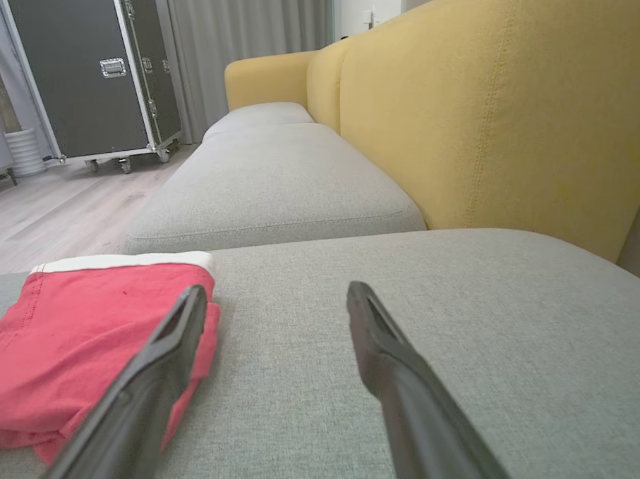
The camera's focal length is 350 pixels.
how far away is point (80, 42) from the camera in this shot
I'd say 2.07 m.
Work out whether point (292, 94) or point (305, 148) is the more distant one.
It would be point (292, 94).
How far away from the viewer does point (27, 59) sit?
Depth: 2.04 m.
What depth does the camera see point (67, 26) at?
The camera is 2.02 m from point (67, 26).
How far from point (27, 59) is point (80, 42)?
Looks like 0.38 m.
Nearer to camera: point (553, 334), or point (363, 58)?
That's point (553, 334).
